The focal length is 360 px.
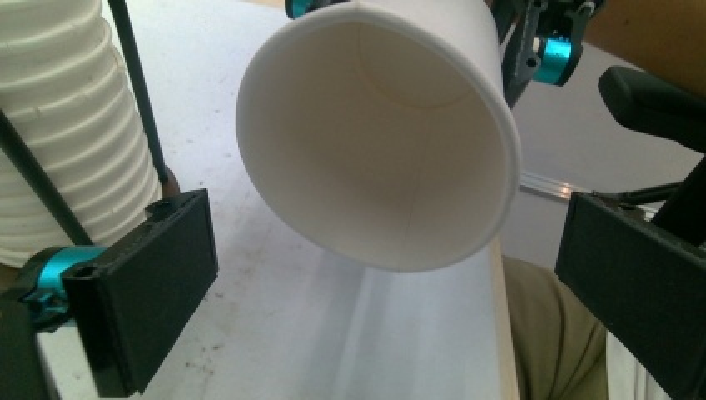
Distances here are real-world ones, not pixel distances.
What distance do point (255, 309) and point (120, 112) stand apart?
116mm

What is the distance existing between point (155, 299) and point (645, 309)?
0.10 meters

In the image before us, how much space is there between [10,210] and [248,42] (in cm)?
29.5

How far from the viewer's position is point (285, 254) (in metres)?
0.22

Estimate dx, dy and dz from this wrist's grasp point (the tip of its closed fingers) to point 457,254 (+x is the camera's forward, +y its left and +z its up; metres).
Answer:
(0.003, -0.024, -0.010)

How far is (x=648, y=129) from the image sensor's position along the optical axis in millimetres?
327

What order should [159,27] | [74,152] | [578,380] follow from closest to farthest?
[74,152] → [578,380] → [159,27]

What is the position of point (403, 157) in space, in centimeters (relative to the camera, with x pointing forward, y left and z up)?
(15.4, -2.1, 1.8)

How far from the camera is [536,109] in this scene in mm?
1025

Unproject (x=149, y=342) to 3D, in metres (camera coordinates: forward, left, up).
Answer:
(0.069, 0.039, -0.027)

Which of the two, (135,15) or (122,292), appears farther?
(135,15)

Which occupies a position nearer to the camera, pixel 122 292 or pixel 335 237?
pixel 122 292

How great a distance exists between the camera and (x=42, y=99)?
0.419 ft

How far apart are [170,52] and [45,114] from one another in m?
0.26

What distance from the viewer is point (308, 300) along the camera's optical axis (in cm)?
20.0

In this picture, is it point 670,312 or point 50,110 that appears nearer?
point 670,312

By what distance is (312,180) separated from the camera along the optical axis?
0.461 feet

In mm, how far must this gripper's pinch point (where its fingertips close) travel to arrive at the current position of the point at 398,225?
25

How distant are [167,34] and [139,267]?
0.39 m

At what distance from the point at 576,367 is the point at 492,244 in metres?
0.15

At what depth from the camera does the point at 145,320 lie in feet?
0.22

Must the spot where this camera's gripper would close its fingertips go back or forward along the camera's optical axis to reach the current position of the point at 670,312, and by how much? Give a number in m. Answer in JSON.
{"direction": "back", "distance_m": 0.048}

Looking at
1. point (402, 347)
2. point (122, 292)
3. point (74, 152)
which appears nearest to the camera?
point (122, 292)

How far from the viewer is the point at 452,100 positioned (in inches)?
6.26

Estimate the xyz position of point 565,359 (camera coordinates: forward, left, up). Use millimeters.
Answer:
(293, -173, -130)

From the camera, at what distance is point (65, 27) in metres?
0.13

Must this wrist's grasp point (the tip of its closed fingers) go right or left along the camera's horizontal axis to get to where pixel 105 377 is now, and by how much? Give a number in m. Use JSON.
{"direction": "left", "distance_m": 0.053}
